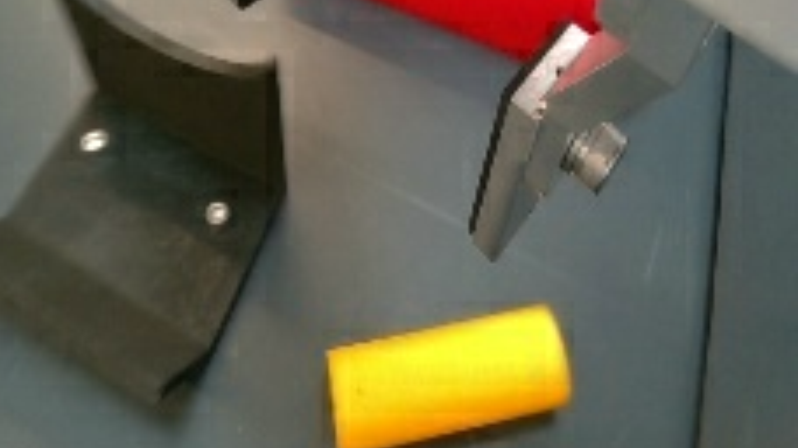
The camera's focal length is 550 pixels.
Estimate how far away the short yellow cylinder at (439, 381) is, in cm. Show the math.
Actual size ≈ 9.8 cm
Edge pixels: (334, 404), (563, 355)
Size in the image = √((563 - 334)² + (404 - 355)²) = 234 px
Distance from the camera = focal length × actual size / size in the image = 550 × 9.8 / 234 = 23.0 cm
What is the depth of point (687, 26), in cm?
8.4
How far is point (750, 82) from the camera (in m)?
0.308
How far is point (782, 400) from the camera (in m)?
0.218
